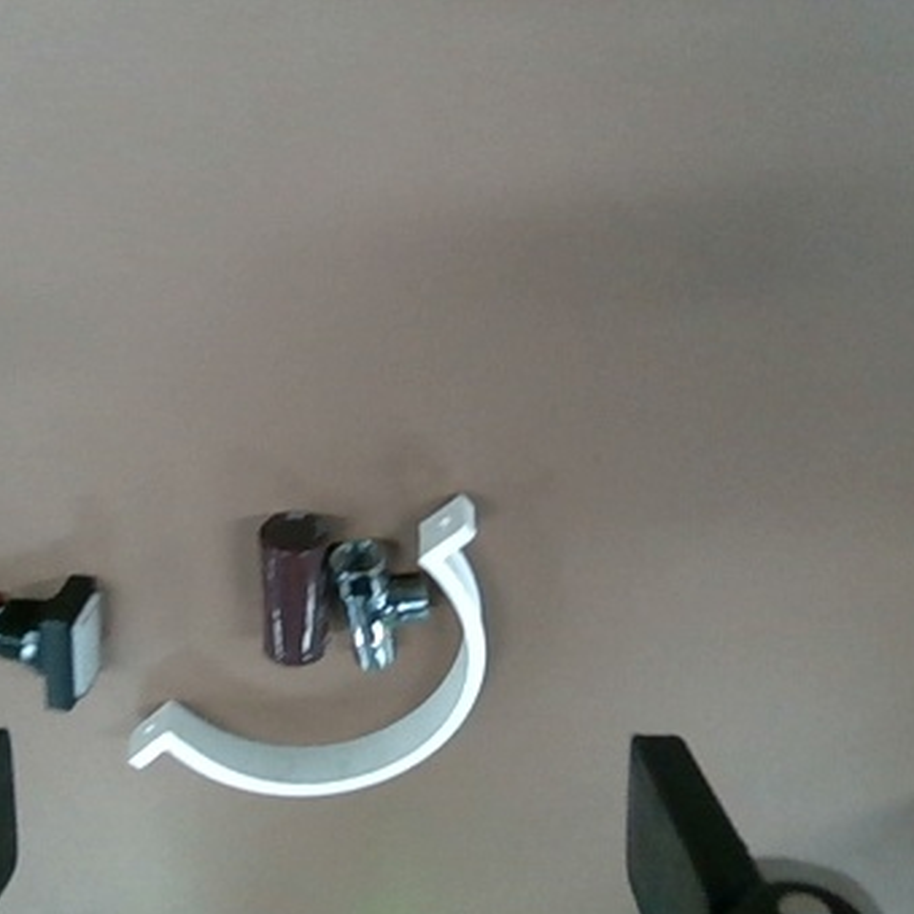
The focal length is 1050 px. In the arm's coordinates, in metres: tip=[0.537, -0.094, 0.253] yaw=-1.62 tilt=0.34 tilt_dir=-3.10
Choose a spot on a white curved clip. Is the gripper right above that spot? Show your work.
White curved clip: pixel (249, 764)
Spot straight below the gripper: (334, 280)
Offset right in the image: about -0.048 m
Offset up in the image: about -0.236 m
Image right, in the arm's axes = (cos(yaw), sin(yaw)) = (cos(-1.62), sin(-1.62)) = (-0.049, -0.999)
Image up, in the arm's axes = (-sin(yaw), cos(yaw)) = (0.999, -0.049)
Move = offset right * image right + offset up * image up = -0.048 * (-0.049, -0.999) + (-0.236) * (0.999, -0.049) = (-0.233, 0.060) m
New position = tip + move = (0.537, -0.094) + (-0.233, 0.060) = (0.304, -0.034) m
Distance to move = sqrt((-0.233)^2 + 0.060^2) = 0.241 m
Lined up (within 0.02 m)? 0.241 >= 0.02, so no
